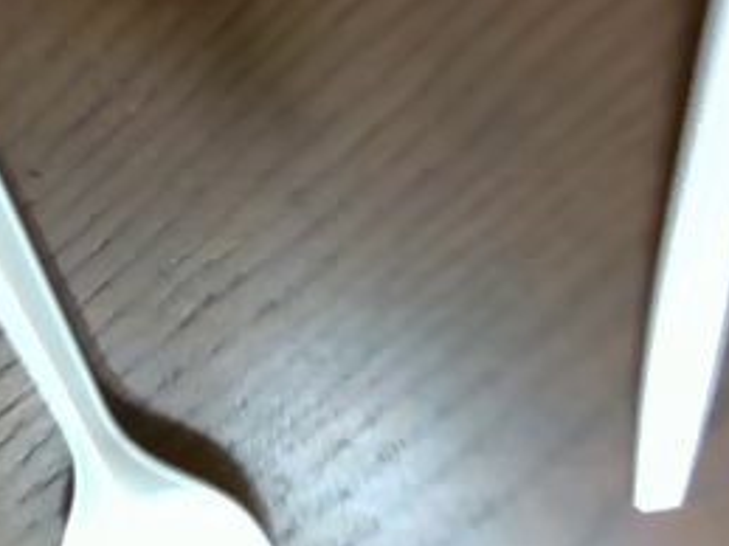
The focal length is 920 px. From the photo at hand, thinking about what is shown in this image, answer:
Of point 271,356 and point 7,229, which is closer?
point 7,229

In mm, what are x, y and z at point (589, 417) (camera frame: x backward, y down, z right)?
(-166, 25, 37)

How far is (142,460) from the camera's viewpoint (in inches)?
5.65

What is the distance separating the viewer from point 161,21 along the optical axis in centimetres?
12.1

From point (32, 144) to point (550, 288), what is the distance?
0.083 m

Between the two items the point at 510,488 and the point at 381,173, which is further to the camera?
the point at 510,488

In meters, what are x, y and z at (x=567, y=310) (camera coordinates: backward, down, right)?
(-0.156, 0.006, 0.031)

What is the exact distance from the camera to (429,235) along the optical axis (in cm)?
14.4

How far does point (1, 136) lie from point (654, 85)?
0.093 m

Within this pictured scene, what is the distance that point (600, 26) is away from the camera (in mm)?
138

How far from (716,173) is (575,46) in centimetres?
3.1

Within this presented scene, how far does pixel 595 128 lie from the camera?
5.66 inches

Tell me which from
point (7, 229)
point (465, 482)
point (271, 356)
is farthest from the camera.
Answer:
point (465, 482)

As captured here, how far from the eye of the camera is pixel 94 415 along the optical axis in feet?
0.459

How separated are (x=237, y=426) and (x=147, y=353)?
0.067 ft

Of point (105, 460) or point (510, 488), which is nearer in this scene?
point (105, 460)

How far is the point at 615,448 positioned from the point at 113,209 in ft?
0.318

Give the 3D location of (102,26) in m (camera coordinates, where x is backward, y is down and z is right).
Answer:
(-0.119, -0.033, -0.035)

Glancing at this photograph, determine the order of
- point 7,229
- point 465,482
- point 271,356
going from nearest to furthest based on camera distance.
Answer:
point 7,229, point 271,356, point 465,482

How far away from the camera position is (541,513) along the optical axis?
6.80 inches

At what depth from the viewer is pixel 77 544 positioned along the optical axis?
14.5 centimetres

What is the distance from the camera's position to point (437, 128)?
137 mm
